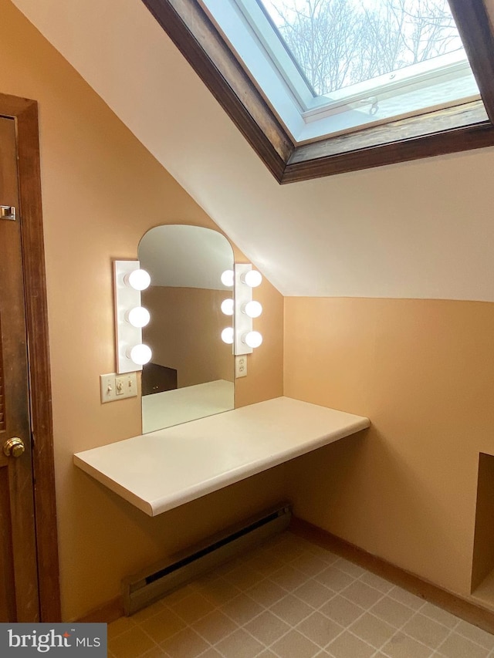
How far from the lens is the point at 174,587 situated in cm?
196

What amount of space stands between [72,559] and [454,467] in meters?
1.49

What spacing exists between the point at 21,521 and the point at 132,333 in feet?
2.43

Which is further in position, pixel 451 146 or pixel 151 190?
pixel 151 190

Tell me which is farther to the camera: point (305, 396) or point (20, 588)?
point (305, 396)

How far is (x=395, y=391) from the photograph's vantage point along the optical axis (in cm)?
196

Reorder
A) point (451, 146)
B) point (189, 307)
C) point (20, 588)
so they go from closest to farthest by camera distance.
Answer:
point (451, 146) → point (20, 588) → point (189, 307)

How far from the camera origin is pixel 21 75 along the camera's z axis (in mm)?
1451

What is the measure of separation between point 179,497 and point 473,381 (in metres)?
1.15

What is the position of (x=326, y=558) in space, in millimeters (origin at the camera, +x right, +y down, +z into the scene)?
(376, 1094, 2197)

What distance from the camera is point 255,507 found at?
237 centimetres

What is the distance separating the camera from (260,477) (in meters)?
2.38

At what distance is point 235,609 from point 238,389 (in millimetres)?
918

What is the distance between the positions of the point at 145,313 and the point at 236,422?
2.07 ft

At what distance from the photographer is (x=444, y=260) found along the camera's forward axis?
161 centimetres

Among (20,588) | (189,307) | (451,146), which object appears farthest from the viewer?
(189,307)

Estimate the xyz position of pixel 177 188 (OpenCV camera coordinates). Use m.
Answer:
(-0.29, -0.57, 1.88)

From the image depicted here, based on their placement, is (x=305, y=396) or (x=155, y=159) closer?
(x=155, y=159)

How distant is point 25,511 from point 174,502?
0.57 m

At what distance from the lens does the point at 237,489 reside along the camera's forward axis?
89.0 inches

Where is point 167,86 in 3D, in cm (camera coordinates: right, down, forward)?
(-25, -76, 145)

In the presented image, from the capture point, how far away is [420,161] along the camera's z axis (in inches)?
50.9

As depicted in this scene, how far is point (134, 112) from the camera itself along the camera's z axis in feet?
5.29
